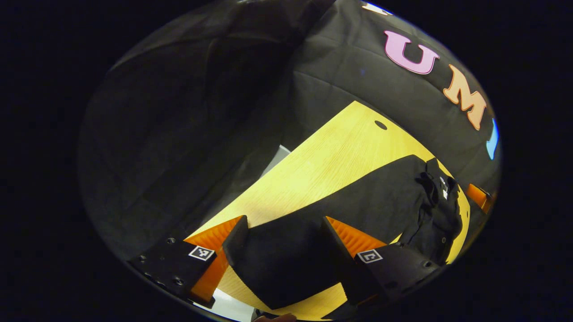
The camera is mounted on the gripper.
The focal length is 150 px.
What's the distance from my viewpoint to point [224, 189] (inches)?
25.9 in
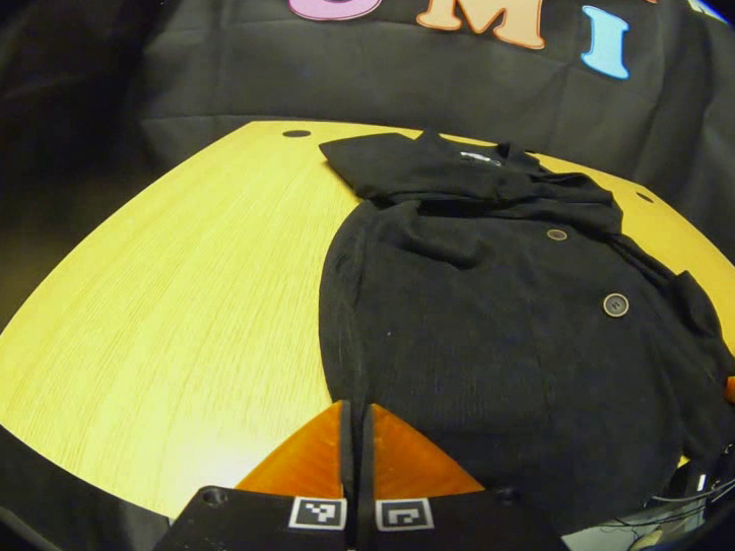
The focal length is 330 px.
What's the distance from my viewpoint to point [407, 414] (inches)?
5.5 in
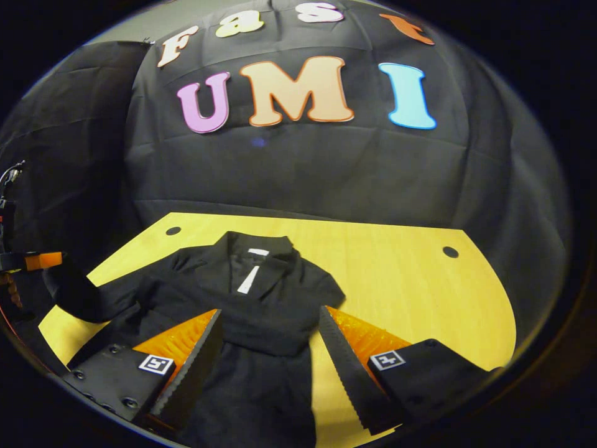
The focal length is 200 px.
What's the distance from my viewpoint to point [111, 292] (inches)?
10.5 in
